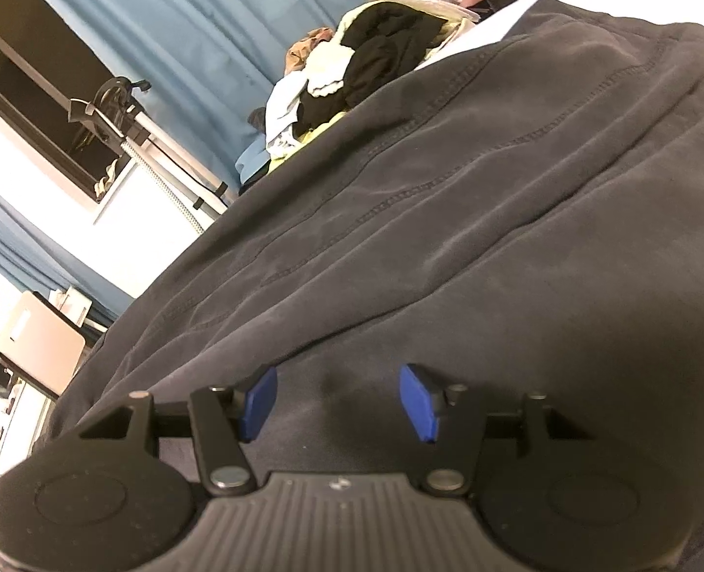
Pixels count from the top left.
> What's the distance to the surface at column 185, row 209 from the camera position?
Roughly 113.7 centimeters.
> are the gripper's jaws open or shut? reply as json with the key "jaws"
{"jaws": "open"}
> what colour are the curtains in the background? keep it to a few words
light greyish blue
> Given the spot at pixel column 39, row 342 and the surface at column 559, row 226, return the one farther from the camera.
The spot at pixel column 39, row 342 sits farther back.
> am i right that the surface at column 51, row 218 is further from camera than the surface at column 89, row 62
Answer yes or no.
Yes.
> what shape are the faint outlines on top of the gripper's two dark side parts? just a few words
round, like ovals
> Distance of the surface at column 103, row 307 from the lens?
Close to 165.7 centimeters.
